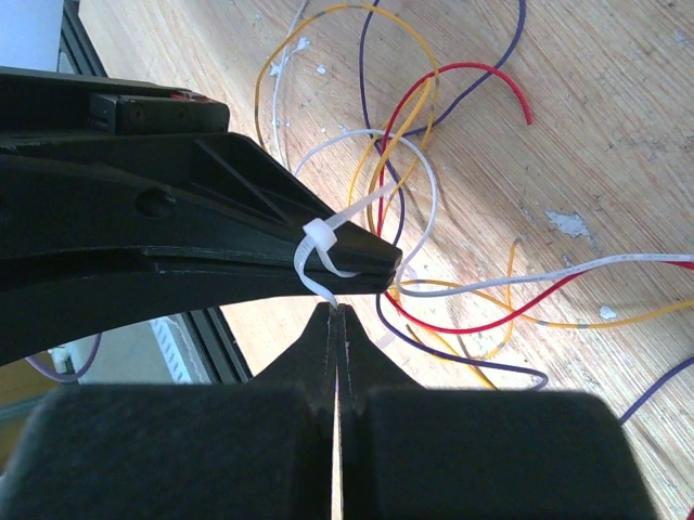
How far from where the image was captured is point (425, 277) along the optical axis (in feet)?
0.69

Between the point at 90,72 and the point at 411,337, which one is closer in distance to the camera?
the point at 411,337

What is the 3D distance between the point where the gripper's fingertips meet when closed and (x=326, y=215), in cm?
3.6

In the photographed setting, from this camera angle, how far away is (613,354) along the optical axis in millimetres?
155

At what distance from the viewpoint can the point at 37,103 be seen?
117 mm

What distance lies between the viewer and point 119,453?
0.03 meters

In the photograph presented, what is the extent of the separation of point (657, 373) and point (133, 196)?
0.17 m

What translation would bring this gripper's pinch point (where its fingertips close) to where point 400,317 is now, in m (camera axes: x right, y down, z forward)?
(0.032, 0.011, 0.074)

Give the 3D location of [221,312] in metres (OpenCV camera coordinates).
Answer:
(-0.109, 0.042, 0.361)

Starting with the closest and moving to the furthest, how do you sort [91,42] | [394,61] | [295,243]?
[295,243], [394,61], [91,42]

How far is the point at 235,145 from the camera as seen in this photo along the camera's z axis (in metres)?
0.16

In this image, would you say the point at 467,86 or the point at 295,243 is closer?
the point at 295,243

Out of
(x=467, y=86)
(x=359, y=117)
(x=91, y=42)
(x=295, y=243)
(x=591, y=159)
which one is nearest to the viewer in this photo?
(x=295, y=243)

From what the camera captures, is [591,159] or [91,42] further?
[91,42]

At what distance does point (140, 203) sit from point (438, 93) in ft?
0.46

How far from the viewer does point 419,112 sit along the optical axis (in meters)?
0.20

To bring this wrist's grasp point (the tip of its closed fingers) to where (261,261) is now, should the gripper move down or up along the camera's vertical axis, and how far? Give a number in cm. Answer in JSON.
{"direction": "up", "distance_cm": 1.8}

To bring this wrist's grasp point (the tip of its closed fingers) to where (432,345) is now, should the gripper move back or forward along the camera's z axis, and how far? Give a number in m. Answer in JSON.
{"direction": "forward", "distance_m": 0.063}

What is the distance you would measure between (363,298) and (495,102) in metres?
0.12

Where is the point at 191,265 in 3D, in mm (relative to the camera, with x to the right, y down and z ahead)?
(-46, 1, 123)

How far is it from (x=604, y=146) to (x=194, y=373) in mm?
367

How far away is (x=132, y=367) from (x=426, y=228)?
452 millimetres

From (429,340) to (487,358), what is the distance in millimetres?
31

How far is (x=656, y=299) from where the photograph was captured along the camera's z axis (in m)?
0.14

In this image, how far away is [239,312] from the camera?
0.34m

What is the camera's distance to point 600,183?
0.15 m

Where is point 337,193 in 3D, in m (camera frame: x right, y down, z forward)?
(-0.007, -0.040, 0.245)
